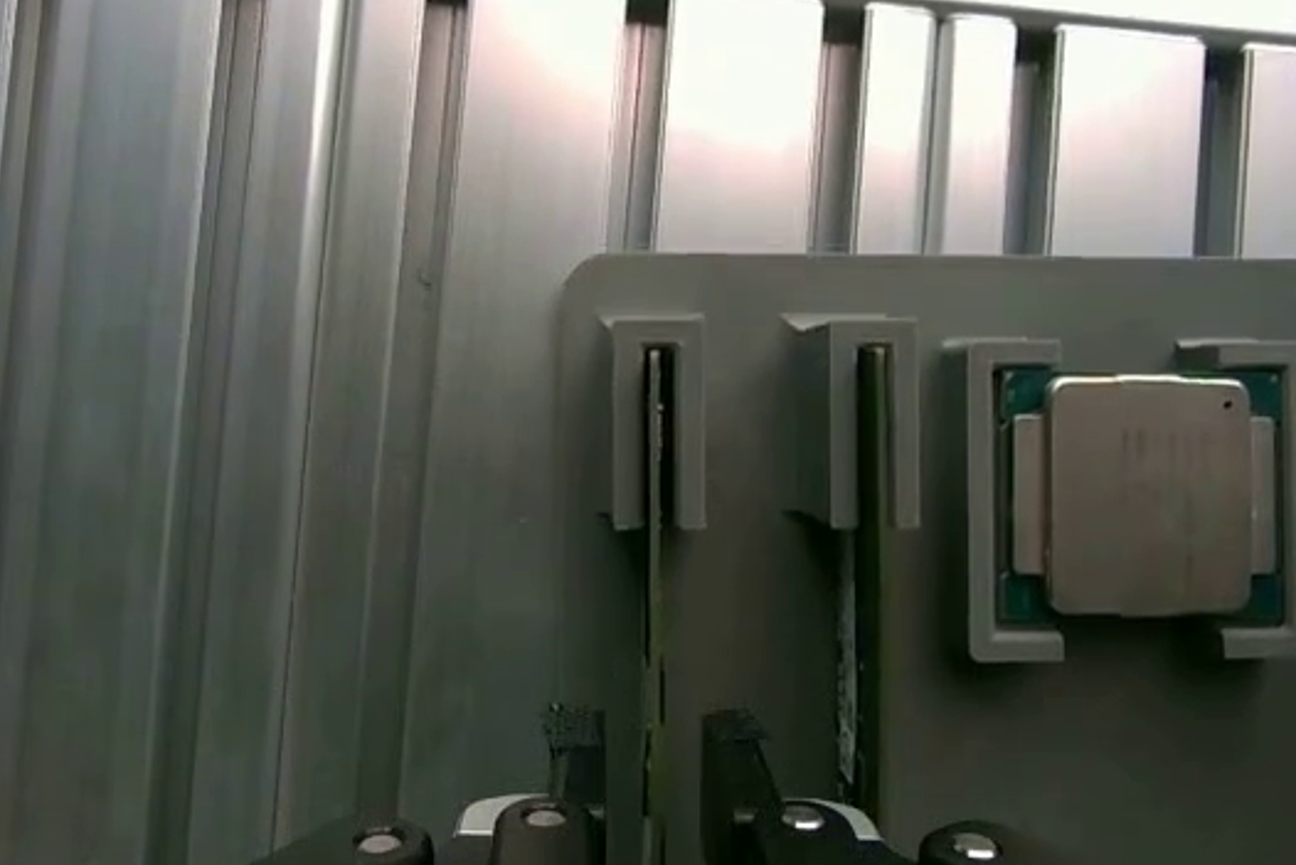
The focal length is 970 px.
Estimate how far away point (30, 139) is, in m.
0.188
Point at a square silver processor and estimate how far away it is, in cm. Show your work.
Location: (1146, 452)
Endpoints: (1149, 378), (1149, 617)
Size in pixels = 617 − 378 = 239 px
Real size ≈ 4.3 cm
Distance = focal length × real size ÷ size in pixels = 970 × 4.3 ÷ 239 = 17.5 cm
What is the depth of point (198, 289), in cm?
18.9
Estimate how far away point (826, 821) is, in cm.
10.8
